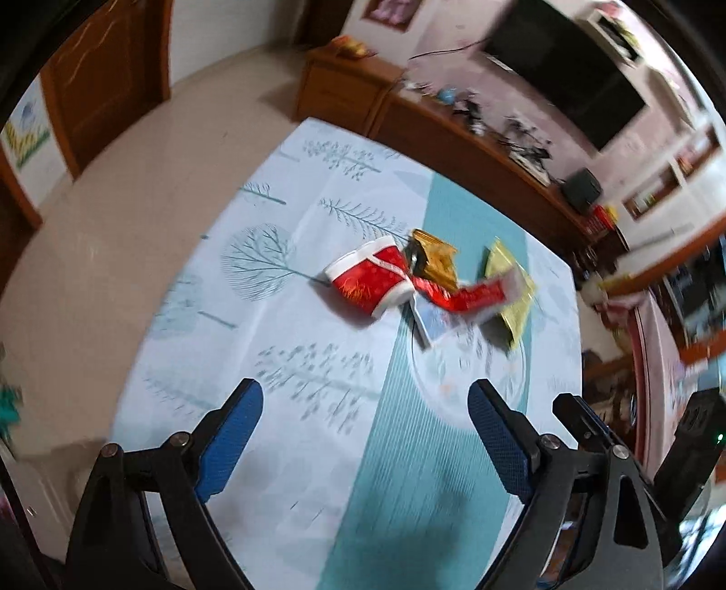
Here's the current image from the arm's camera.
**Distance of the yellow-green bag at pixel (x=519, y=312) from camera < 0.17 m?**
no

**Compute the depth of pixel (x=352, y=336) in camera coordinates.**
0.281 m

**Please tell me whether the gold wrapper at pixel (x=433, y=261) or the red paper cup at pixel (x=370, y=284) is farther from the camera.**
the gold wrapper

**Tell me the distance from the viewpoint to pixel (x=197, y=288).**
0.244 m

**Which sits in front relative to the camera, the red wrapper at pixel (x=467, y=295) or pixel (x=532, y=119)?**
the red wrapper at pixel (x=467, y=295)

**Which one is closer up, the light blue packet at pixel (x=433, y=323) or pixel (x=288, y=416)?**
pixel (x=288, y=416)

